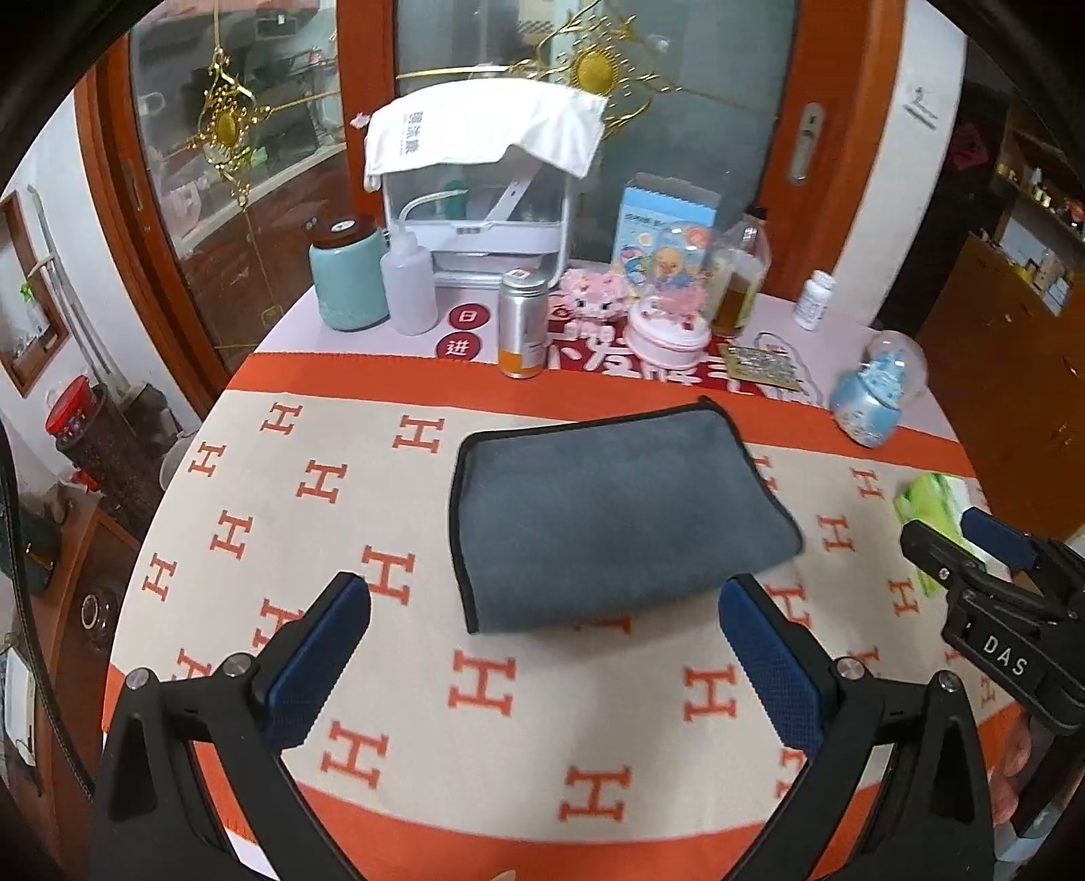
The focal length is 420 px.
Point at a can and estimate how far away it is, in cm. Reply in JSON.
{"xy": [521, 298], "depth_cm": 38.5}
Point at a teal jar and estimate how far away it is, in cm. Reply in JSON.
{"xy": [348, 249], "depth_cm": 41.9}
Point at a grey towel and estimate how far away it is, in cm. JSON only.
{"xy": [589, 521], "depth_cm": 34.3}
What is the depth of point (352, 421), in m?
0.411
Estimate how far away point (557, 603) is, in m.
0.286
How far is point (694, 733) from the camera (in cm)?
24.9
